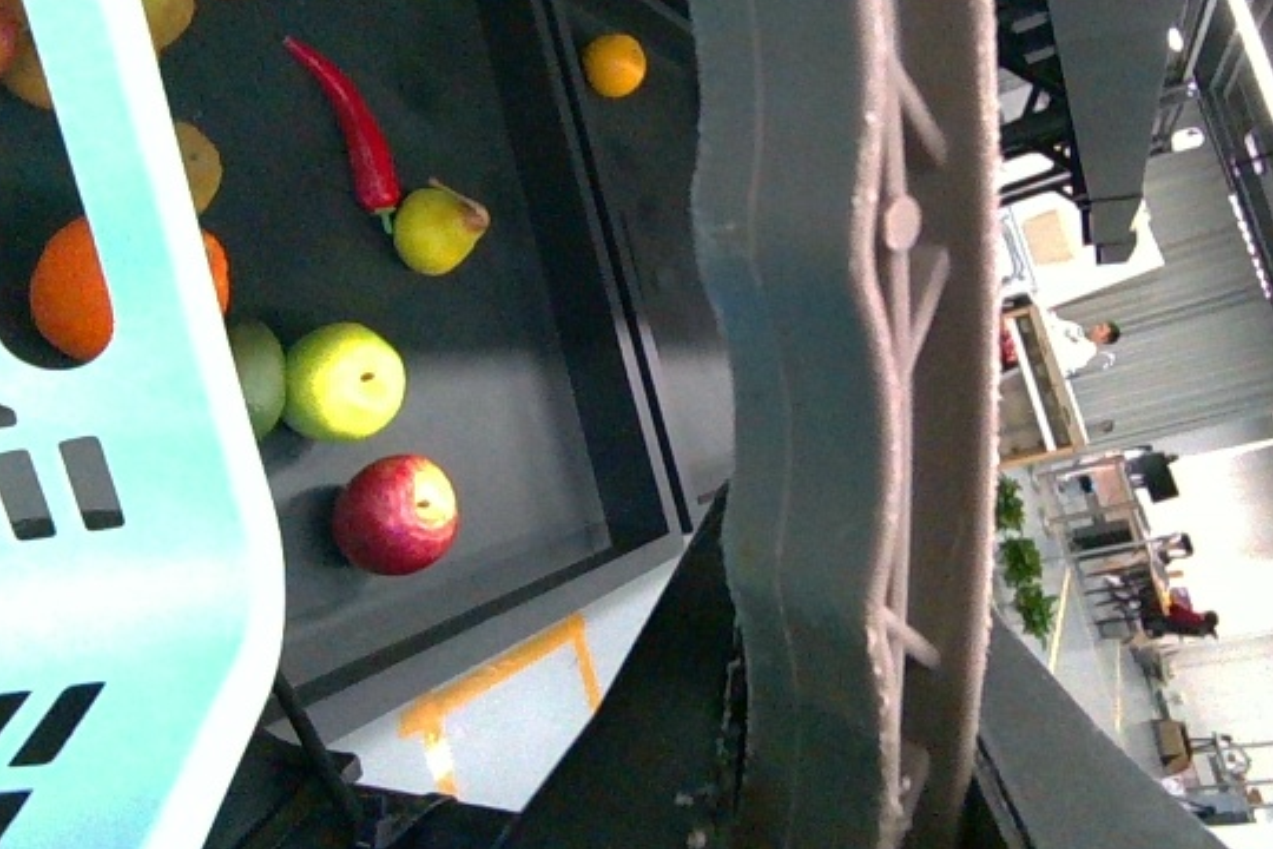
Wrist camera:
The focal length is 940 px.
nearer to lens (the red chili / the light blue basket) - the light blue basket
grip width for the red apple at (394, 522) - 81 millimeters
